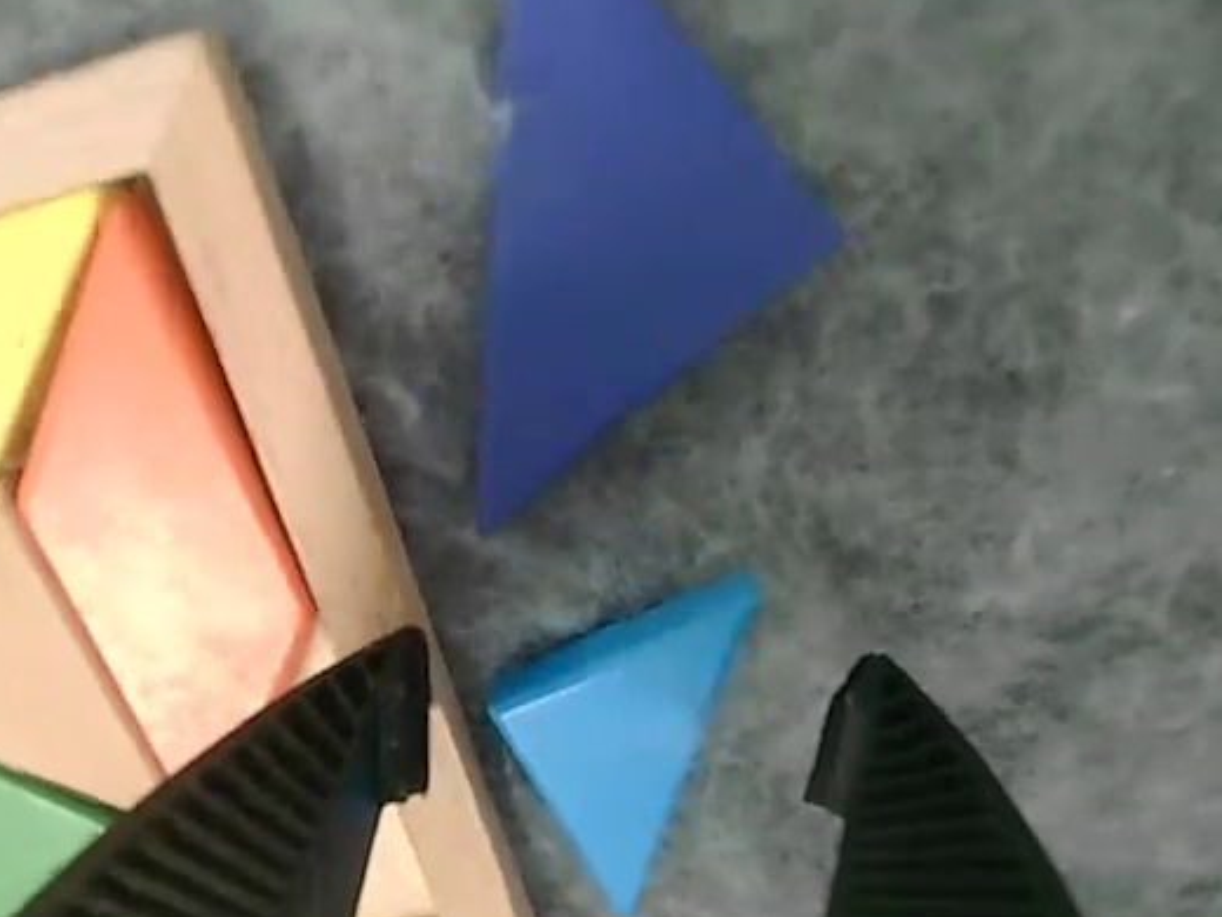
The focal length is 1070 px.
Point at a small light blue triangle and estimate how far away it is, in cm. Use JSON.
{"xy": [628, 723], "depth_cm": 12.5}
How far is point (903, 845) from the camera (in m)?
0.090
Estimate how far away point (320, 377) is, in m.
0.112
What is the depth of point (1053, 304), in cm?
11.3
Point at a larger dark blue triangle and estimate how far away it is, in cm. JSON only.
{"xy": [628, 288], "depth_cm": 10.7}
